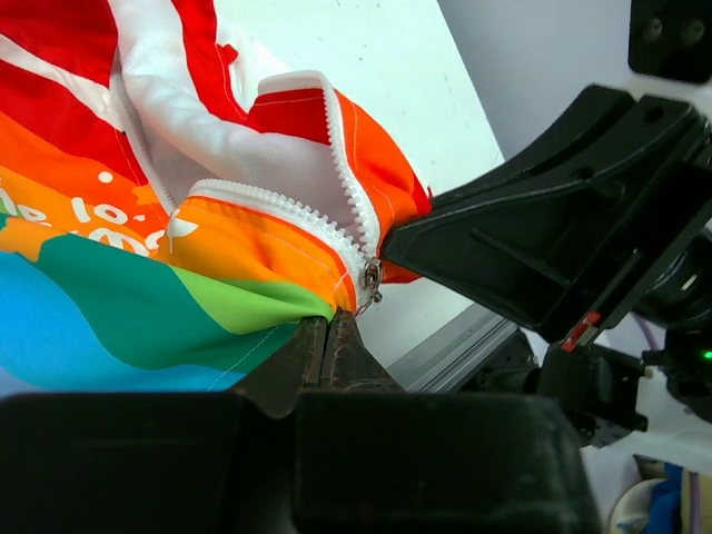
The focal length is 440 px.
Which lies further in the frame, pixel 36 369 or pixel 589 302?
pixel 589 302

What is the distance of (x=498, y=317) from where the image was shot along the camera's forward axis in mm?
521

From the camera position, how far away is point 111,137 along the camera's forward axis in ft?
0.961

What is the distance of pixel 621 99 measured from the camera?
0.180 metres

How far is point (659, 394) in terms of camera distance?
34.6 cm

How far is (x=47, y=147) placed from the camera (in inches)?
10.73

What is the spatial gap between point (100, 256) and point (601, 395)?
0.372m

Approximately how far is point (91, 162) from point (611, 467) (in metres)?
0.703

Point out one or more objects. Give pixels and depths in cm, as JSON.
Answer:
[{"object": "zipper slider", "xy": [371, 280], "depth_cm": 15.5}, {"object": "open zipper", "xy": [334, 167], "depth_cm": 15.3}]

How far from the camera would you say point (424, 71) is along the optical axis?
0.537 metres

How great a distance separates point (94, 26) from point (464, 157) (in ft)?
1.355

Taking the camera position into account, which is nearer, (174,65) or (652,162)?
(652,162)

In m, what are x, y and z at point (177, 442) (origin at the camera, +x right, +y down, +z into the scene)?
(-0.013, 0.013, 0.032)

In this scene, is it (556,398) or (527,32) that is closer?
(556,398)

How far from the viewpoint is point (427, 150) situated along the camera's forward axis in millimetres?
508

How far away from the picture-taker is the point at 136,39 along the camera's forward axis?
28.7 cm

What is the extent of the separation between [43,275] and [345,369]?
116mm

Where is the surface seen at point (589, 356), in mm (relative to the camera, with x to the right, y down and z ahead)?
(207, 73, 371)
